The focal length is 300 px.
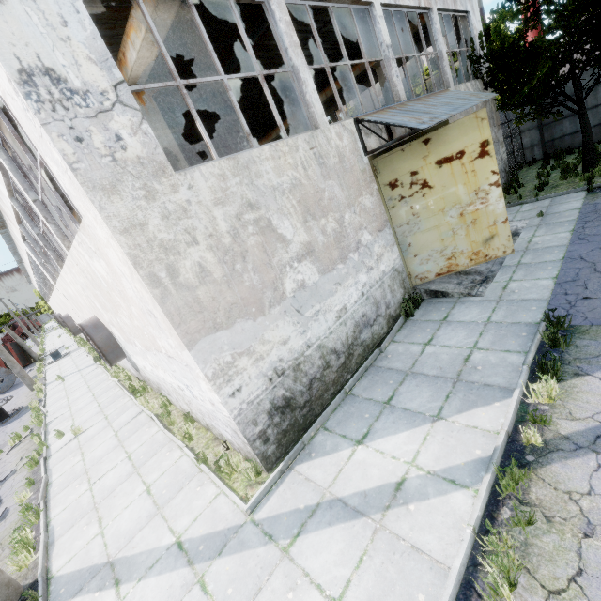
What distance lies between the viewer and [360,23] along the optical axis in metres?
14.2

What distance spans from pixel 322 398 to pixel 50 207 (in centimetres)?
804

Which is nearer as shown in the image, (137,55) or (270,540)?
(270,540)

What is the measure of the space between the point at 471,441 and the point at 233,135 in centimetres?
2470

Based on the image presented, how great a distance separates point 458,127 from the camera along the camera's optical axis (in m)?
7.43

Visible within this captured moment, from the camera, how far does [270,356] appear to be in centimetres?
580

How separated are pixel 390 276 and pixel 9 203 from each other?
1315 cm

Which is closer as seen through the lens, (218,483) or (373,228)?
(218,483)

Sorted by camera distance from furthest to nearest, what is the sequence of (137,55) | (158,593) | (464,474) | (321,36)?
(321,36) → (137,55) → (158,593) → (464,474)

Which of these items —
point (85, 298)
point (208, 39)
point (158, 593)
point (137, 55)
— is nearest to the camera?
point (158, 593)

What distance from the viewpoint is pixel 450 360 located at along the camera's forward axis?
6.35 m

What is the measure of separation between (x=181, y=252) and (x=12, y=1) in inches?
133

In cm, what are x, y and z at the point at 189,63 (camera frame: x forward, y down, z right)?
(1114, -879, -413)

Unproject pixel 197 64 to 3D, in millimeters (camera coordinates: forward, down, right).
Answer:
(11477, -9020, -3927)

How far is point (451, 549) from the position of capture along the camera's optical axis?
11.6 ft

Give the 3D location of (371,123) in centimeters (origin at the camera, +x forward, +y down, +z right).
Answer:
(811, -478, 191)

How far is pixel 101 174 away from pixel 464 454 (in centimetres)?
653

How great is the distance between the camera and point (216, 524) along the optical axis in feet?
17.0

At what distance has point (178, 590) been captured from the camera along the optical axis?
4465 mm

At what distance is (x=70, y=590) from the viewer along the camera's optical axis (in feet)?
17.2

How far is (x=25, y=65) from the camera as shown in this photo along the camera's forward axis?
3617mm

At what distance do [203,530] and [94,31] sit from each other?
7.79 metres

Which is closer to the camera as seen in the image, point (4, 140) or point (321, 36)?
point (4, 140)
